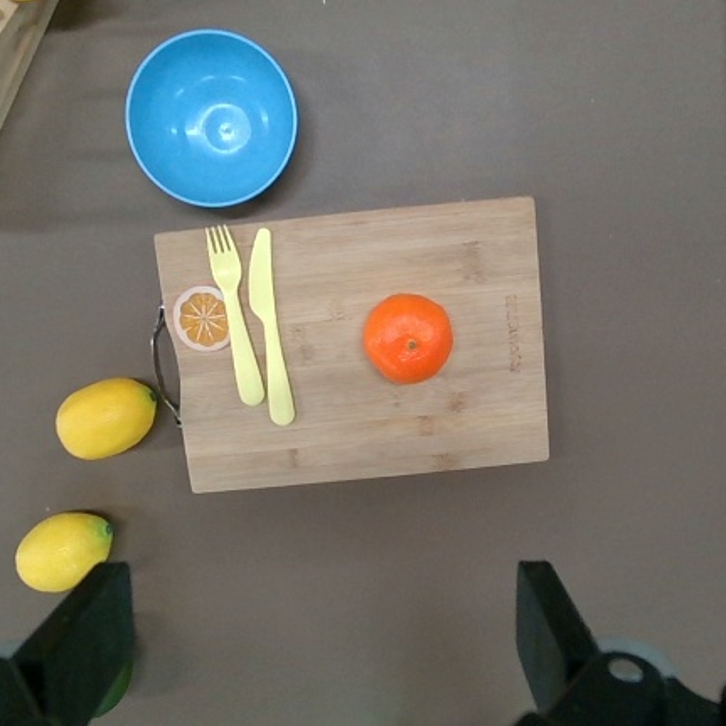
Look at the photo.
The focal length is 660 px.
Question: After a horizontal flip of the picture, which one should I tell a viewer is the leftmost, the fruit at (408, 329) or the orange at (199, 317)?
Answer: the fruit

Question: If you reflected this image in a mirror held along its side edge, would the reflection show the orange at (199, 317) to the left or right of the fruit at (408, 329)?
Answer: right

